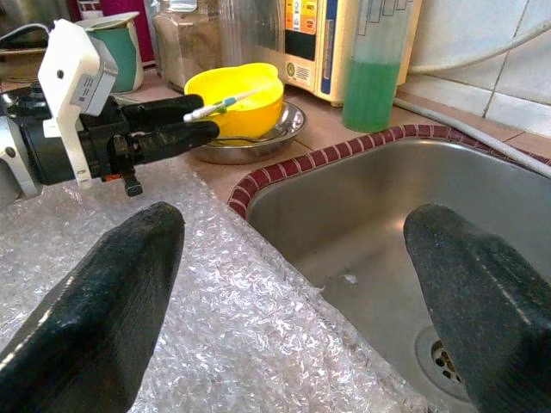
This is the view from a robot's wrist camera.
Q1. I'm checking: point [477, 247] further than 10 cm from the camera?
A1. no

Q2. Is point [495, 318] in front of point [166, 47], as seen from the camera?
A2. yes

Q3. Which is farther out, point [209, 331] or point [64, 214]?
A3. point [64, 214]

Q4. Which is the more faraway one, point [219, 115] or point [197, 225]?
A4. point [219, 115]

